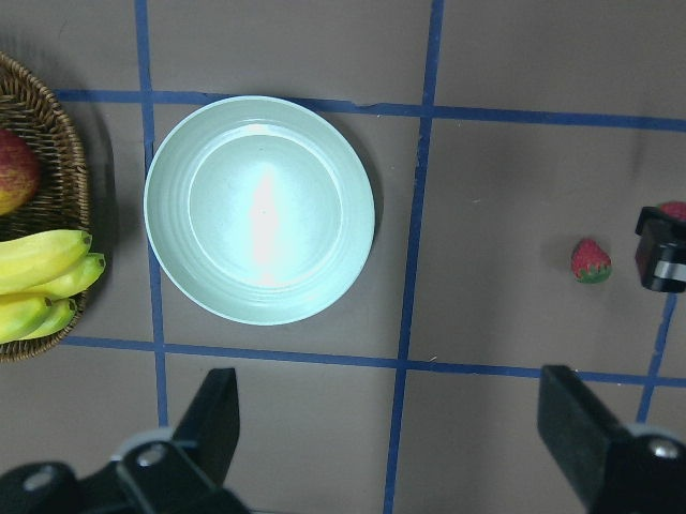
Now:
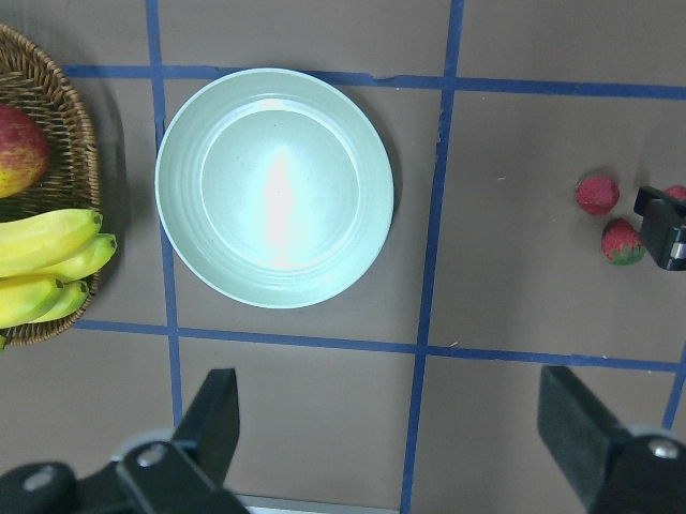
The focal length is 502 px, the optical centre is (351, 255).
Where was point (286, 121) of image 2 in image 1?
[272, 145]
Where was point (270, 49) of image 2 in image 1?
[257, 77]
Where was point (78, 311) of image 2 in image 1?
[66, 328]
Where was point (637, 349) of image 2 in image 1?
[607, 363]
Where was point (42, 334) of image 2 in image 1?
[29, 351]
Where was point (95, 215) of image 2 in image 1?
[86, 236]
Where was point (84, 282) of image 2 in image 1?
[72, 299]
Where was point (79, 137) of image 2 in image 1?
[70, 159]
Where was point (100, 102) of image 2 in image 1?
[90, 125]
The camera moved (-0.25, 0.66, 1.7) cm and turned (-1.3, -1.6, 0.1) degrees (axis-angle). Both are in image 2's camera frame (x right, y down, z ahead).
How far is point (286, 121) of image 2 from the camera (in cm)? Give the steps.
In image 1: (272, 145)
Lens distortion: small
With the camera's turn undone = (272, 145) rotated by (1.3, 1.6, -0.1) degrees = (286, 134)
Disparity in y = 134 − 121 = 13 px
Pixels from centre = 134 − 255 = -121 px
Depth = (focal length × move down − pixels from centre × move ahead) / disparity = (502 × 0.66 − (-121) × 1.7) / 13 = (331.32 − (-205.7)) / 13 = 537.02 / 13 = 41.3 cm
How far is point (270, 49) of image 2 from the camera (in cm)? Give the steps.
In image 1: (257, 77)
Lens distortion: small
With the camera's turn undone = (257, 77) rotated by (1.3, 1.6, -0.1) degrees = (270, 65)
Disparity in y = 65 − 49 = 16 px
Pixels from centre = 65 − 255 = -190 px
Depth = (focal length × move down − pixels from centre × move ahead) / disparity = (502 × 0.66 − (-190) × 1.7) / 16 = (331.32 − (-323)) / 16 = 654.32 / 16 = 40.9 cm
